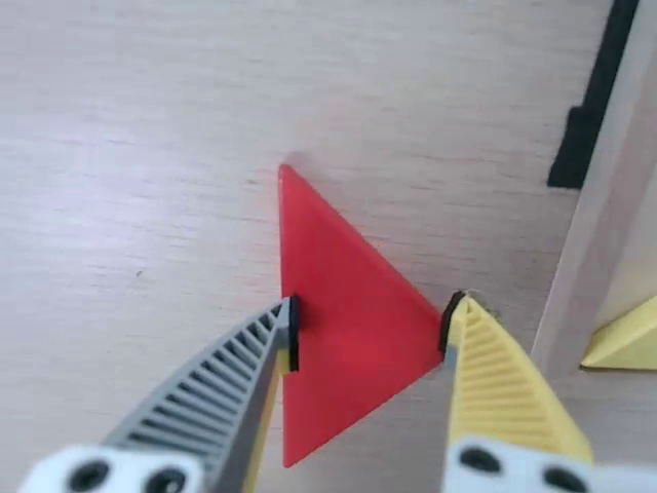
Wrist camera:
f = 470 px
[INFO] the red triangle @ 344,340 range from camera (millimetres): 127
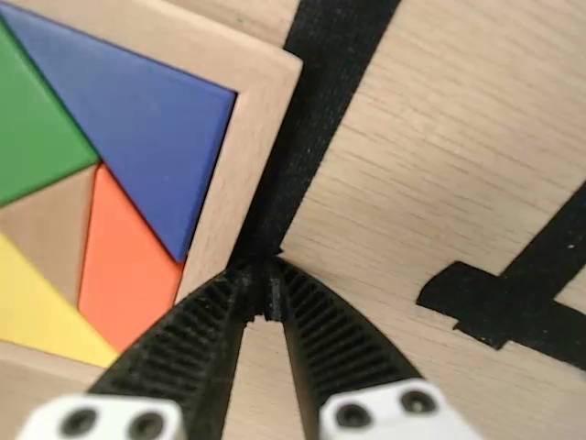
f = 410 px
[INFO] the surface at 331,184 range from camera (millimetres): 106
